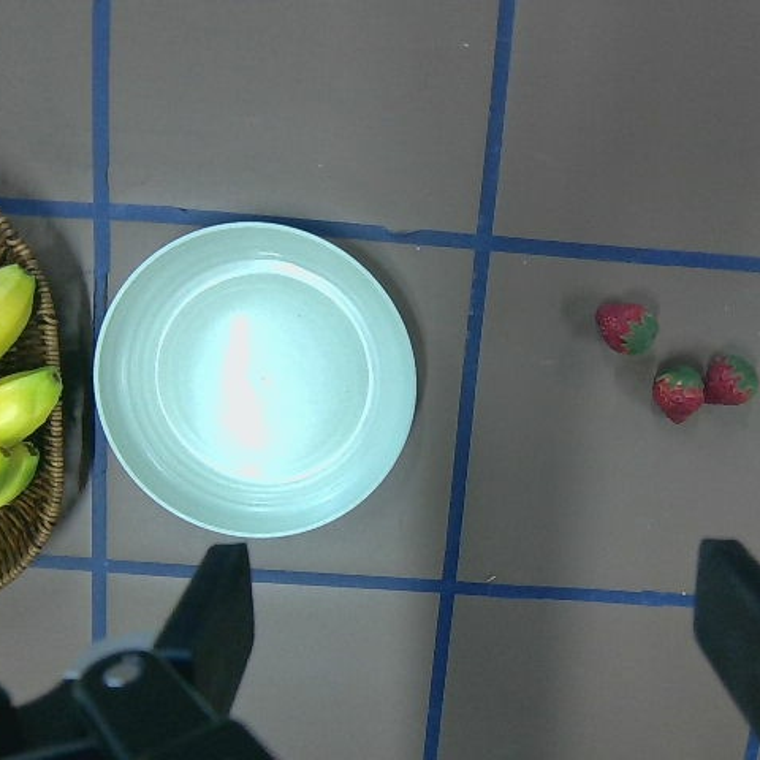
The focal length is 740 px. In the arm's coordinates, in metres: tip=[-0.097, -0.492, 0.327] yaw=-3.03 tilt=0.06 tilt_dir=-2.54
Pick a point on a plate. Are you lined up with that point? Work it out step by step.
Plate: pixel (257, 372)
Going straight down, the gripper lands at: (421, 349)
Gap right in the picture ≈ -0.105 m
Gap up in the picture ≈ -0.012 m
Picture right, in the arm's axes = (cos(yaw), sin(yaw)) = (cos(-3.03), sin(-3.03)) = (-0.994, -0.111)
Picture up, in the arm's axes = (-sin(yaw), cos(yaw)) = (0.111, -0.994)
Move = gap right × picture right + gap up × picture up = -0.105 × (-0.994, -0.111) + (-0.012) × (0.111, -0.994) = (0.103, 0.024) m
Goal = tip + move = (-0.097, -0.492) + (0.103, 0.024) = (0.006, -0.468) m
Distance to move = √(0.103² + 0.024²) = 0.106 m
Lined up (within 0.02 m)? 0.106 ≥ 0.02, so no
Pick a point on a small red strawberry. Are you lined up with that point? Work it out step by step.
Small red strawberry: pixel (626, 325)
Going straight down, the gripper lands at: (421, 349)
Gap right in the picture ≈ 0.126 m
Gap up in the picture ≈ 0.016 m
Picture right, in the arm's axes = (cos(yaw), sin(yaw)) = (cos(-3.03), sin(-3.03)) = (-0.994, -0.111)
Picture up, in the arm's axes = (-sin(yaw), cos(yaw)) = (0.111, -0.994)
Move = gap right × picture right + gap up × picture up = 0.126 × (-0.994, -0.111) + 0.016 × (0.111, -0.994) = (-0.123, -0.030) m
Goal = tip + move = (-0.097, -0.492) + (-0.123, -0.030) = (-0.220, -0.522) m
Distance to move = √((-0.123)² + (-0.030)²) = 0.127 m
Lined up (within 0.02 m)? 0.127 ≥ 0.02, so no
